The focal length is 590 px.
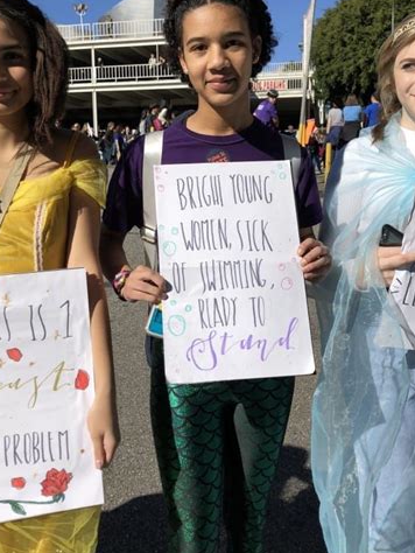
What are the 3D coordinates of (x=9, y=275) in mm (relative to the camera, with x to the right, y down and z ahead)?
(-473, -2, 1420)

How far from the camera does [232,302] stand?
62.9 inches

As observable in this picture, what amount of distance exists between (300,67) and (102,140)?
17383 millimetres

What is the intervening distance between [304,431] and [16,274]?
234 cm

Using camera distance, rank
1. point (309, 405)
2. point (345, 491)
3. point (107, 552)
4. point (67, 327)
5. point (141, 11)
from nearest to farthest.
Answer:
point (67, 327), point (345, 491), point (107, 552), point (309, 405), point (141, 11)

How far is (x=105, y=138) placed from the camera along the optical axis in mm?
26919

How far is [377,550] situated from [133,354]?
113 inches

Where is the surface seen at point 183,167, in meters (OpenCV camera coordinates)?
(-0.06, -0.29, 1.59)

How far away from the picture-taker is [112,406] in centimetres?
153

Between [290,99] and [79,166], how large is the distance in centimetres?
4135

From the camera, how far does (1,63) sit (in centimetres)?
145

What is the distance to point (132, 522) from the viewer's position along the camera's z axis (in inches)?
103

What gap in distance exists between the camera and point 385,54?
1.81 metres

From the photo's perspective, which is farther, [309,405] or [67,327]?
[309,405]

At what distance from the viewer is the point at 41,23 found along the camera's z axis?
1518 mm

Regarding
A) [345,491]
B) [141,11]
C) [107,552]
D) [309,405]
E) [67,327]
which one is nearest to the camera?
[67,327]

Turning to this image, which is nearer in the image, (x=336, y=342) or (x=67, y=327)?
(x=67, y=327)

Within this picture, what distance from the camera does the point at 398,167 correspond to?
1732 mm

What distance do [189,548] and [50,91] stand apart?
1348 mm

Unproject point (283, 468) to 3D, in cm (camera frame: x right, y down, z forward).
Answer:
(38, 96, 300)

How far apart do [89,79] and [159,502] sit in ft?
136

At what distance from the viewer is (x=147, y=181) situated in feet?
5.57
